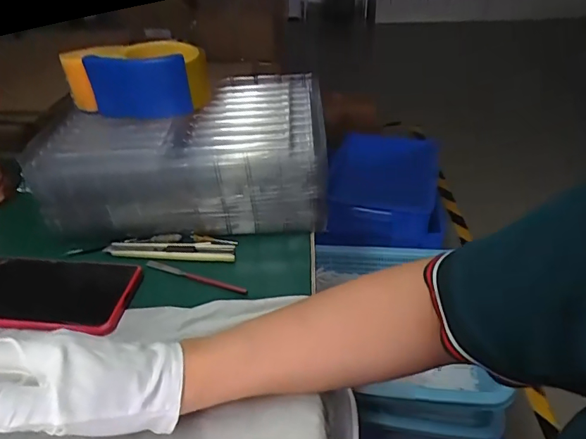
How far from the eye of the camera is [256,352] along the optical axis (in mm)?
316

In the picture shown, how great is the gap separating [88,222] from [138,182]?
7.2 cm

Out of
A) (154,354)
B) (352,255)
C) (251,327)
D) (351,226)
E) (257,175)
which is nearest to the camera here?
(154,354)

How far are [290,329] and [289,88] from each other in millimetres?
302

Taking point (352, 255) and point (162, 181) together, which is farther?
point (352, 255)

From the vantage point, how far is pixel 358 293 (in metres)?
0.341

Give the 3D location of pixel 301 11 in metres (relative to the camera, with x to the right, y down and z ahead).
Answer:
(0.041, -1.048, 2.395)

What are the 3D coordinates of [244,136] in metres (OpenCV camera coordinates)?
(-0.047, -0.080, 0.459)

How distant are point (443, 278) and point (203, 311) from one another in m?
0.188

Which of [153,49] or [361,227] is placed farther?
[361,227]

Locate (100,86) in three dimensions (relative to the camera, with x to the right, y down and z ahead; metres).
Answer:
(-0.189, -0.131, 0.466)

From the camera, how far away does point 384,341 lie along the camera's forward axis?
0.325m

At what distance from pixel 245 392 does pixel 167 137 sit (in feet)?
0.863

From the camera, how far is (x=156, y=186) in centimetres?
43.8

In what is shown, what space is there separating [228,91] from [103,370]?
1.141ft

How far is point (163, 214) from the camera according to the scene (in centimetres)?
45.5

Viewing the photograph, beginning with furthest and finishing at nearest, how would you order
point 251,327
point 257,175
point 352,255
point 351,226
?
point 351,226
point 352,255
point 257,175
point 251,327

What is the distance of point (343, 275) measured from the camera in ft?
2.856

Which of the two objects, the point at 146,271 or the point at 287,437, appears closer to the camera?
the point at 287,437

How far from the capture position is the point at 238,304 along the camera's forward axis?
1.279ft

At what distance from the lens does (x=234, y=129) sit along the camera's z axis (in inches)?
18.33

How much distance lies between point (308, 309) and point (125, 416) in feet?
0.447

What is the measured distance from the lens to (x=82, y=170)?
42.2 centimetres
